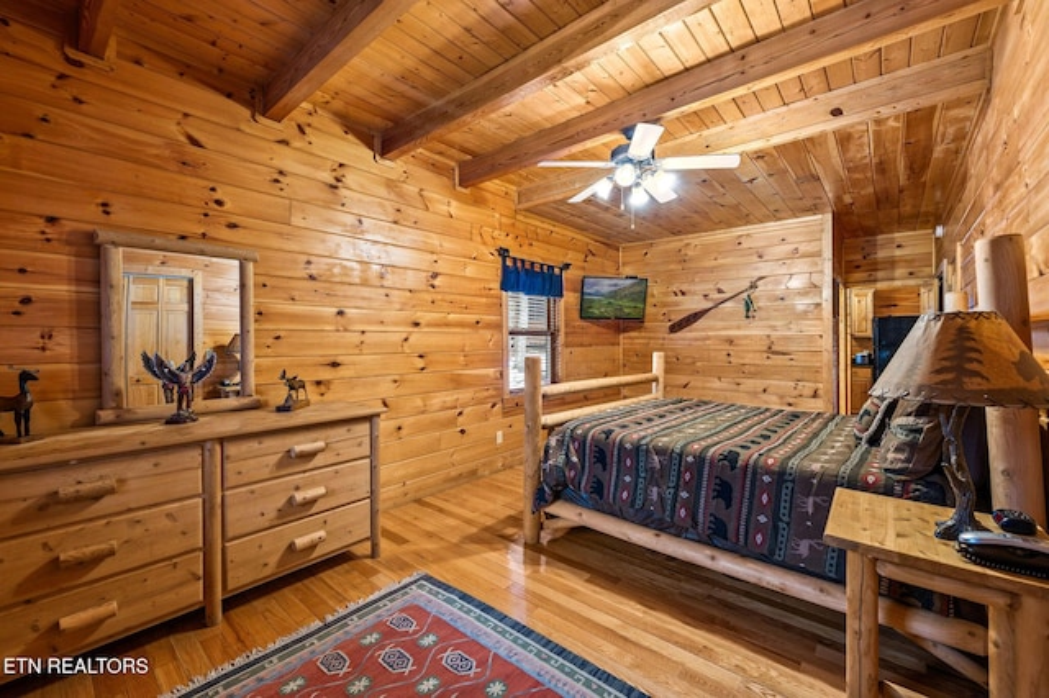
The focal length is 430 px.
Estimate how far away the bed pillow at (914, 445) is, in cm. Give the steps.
Endpoints: (909, 402), (909, 479)
Physical size ≈ 29.9 cm
Size in the image = 479 − 402 = 77 px
Depth = focal length × physical size ÷ size in the image = 430 × 29.9 ÷ 77 = 167.0 cm
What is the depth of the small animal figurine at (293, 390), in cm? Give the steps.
Endpoints: (284, 368), (284, 412)
Physical size ≈ 25.3 cm
Size in the image = 412 − 368 = 44 px
Depth = focal length × physical size ÷ size in the image = 430 × 25.3 ÷ 44 = 247.2 cm
